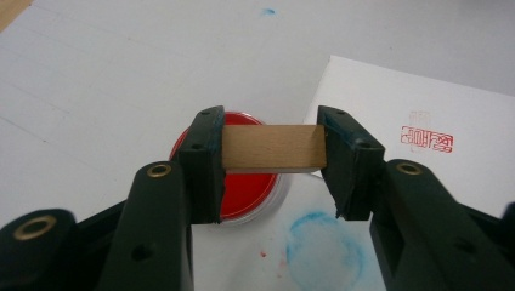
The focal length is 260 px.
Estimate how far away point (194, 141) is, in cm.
8.2
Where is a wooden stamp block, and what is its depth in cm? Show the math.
Pixel: (273, 148)
Opposite edges: (273, 125), (273, 172)
Size in pixels = 172 - 125 = 47 px
True size ≈ 1.8 cm
Depth = focal length · true size / size in pixels = 260 · 1.8 / 47 = 10.0 cm
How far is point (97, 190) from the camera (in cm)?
19.7
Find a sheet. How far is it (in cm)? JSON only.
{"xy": [418, 91], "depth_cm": 19.3}
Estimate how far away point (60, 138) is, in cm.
22.1
